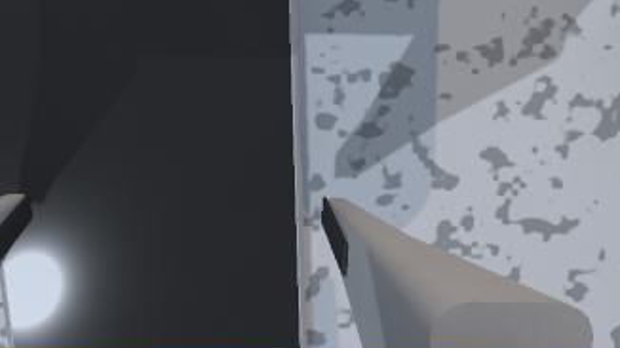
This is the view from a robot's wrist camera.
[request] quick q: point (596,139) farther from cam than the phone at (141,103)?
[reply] Yes
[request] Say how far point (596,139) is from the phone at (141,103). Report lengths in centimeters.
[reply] 11.5 centimeters
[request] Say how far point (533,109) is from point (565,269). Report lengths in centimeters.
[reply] 4.5 centimeters
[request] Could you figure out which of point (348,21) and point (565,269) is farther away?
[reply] Point (565,269)
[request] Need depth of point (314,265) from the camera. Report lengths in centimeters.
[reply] 18.6 centimeters
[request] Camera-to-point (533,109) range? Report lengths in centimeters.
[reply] 18.2 centimeters
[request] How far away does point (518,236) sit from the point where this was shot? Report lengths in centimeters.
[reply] 19.1 centimeters
